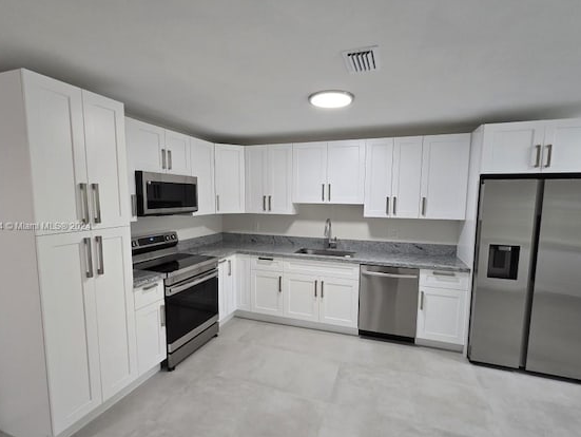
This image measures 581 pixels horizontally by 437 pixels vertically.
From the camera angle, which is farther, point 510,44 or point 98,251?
point 98,251

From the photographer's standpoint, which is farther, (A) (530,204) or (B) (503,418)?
(A) (530,204)

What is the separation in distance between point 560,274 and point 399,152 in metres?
1.90

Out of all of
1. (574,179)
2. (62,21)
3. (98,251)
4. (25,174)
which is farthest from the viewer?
(574,179)

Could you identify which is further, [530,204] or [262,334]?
[262,334]

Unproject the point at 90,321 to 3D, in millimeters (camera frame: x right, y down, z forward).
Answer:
(-1387, 715, 2007)

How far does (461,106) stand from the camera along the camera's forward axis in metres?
2.64

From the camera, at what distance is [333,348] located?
3.15 metres

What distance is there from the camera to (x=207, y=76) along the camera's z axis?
6.72ft

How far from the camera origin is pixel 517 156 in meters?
2.77

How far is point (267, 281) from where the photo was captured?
12.3 feet

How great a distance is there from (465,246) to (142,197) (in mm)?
3318

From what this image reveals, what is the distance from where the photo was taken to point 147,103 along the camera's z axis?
268 centimetres

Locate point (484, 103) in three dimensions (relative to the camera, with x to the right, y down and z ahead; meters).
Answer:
(1.69, -0.99, 2.57)

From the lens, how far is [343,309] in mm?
3453

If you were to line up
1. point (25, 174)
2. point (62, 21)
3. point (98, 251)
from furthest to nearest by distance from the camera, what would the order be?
1. point (98, 251)
2. point (25, 174)
3. point (62, 21)

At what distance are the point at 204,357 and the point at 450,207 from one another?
10.2ft

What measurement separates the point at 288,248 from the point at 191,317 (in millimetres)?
1624

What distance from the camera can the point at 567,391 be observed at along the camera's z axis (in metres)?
2.49

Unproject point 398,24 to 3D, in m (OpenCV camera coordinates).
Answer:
(0.51, -0.92, 1.42)

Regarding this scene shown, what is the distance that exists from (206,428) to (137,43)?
8.13 feet

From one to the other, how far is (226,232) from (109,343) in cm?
260

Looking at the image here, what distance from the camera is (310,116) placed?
121 inches
